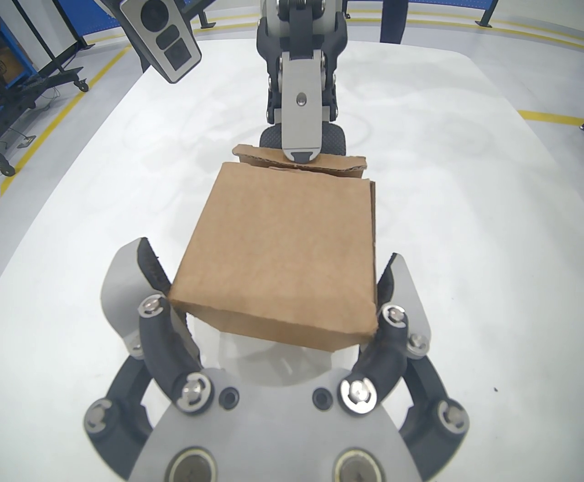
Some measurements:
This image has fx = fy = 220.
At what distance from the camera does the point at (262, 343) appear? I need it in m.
0.149 m

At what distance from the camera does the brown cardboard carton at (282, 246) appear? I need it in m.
0.095 m

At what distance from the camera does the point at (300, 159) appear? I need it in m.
0.120 m

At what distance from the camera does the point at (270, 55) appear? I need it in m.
0.114 m

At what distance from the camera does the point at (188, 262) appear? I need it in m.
0.092 m

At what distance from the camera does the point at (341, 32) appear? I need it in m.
0.111 m

